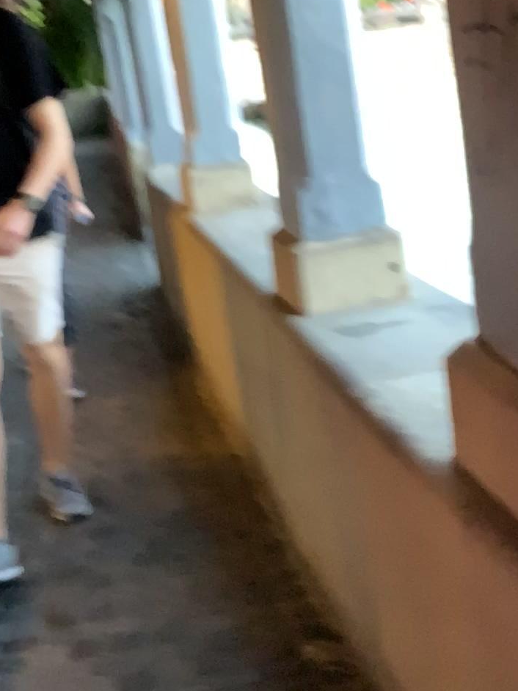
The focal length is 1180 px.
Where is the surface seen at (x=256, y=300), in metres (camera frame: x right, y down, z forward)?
(-0.01, -0.13, 3.27)

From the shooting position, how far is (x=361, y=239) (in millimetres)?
2862

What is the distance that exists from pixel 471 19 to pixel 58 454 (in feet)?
8.75

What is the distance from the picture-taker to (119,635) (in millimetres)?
2880

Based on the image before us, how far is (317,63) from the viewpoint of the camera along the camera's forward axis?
2.77 metres

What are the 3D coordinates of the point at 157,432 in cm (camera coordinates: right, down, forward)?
(-37, 32, 435)

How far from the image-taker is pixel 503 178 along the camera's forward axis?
4.91 ft

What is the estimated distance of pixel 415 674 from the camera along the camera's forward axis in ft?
6.75

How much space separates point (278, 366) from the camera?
3.02m

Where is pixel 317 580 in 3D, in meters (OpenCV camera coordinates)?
(0.14, 0.56, 2.86)

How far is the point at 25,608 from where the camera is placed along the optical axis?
3.10 metres

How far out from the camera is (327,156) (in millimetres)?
2833

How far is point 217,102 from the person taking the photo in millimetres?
4533
